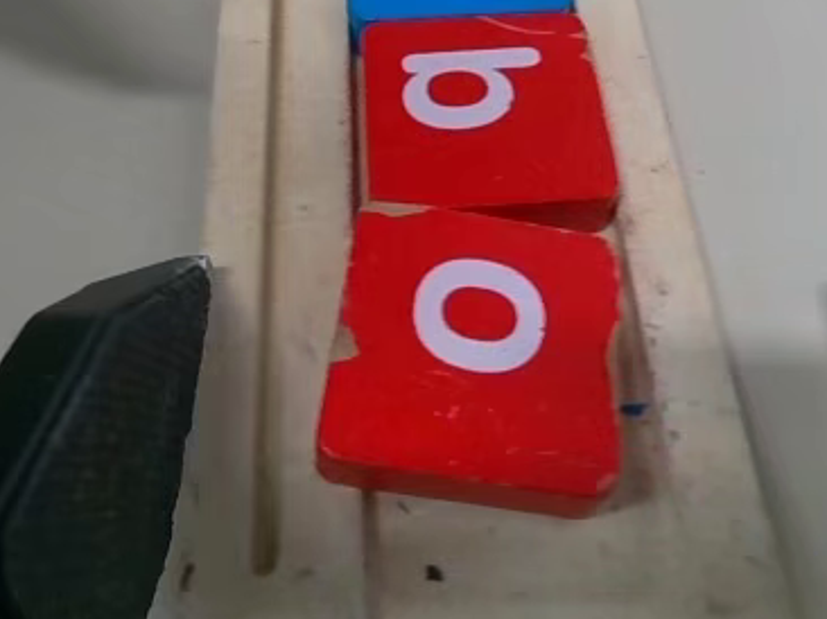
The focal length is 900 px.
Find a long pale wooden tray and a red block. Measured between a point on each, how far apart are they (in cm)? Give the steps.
Long pale wooden tray: pixel (640, 617), depth ≈ 8.8 cm
Red block: pixel (468, 385), depth ≈ 9.1 cm
Offset in the image plane ≈ 2.8 cm
Depth offset = 9.1 - 8.8 = 0.3 cm
Total distance = √(offset in the image plane² + depth offset²) = √(2.8² + 0.3²) = 2.8 cm
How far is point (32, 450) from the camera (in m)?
0.062
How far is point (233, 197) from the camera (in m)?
0.114
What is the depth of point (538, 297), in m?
0.097
